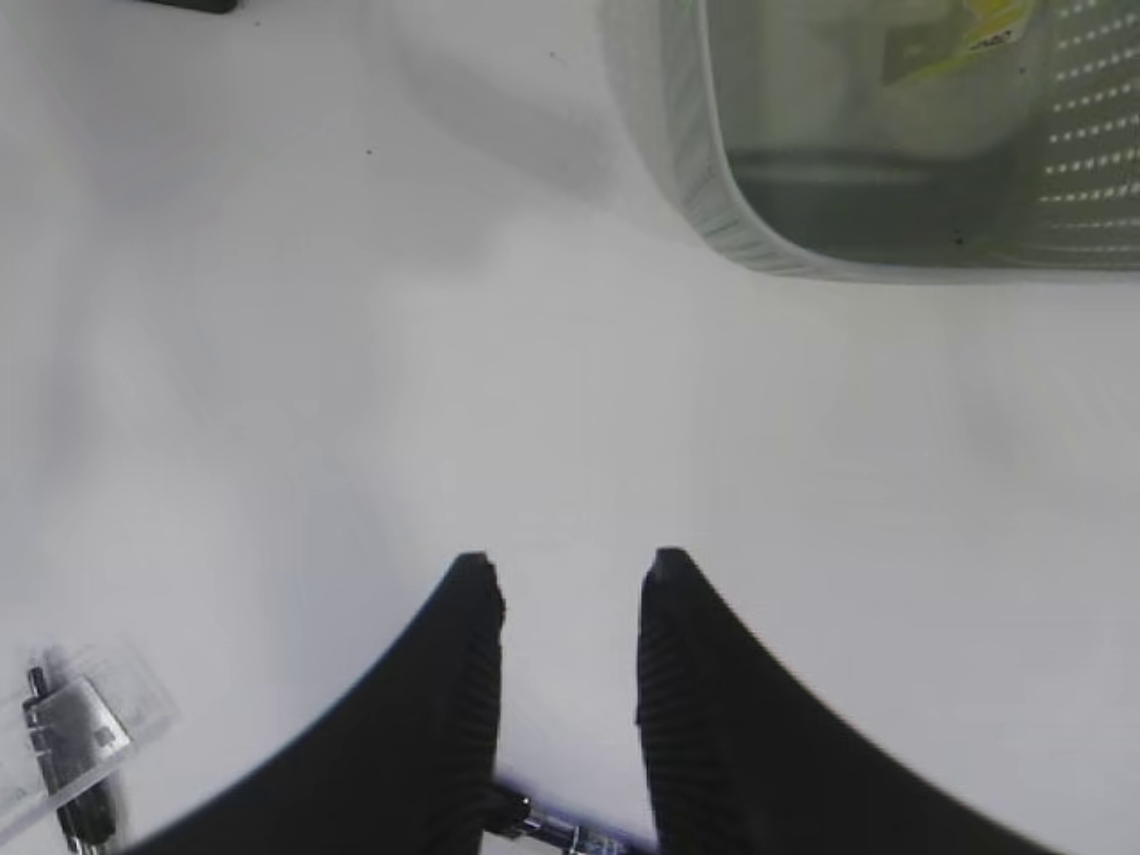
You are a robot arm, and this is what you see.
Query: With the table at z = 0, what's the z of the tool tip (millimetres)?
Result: I'd estimate 172 mm.
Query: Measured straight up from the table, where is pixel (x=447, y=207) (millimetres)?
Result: It's 0 mm up.
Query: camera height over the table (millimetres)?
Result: The camera is at 292 mm.
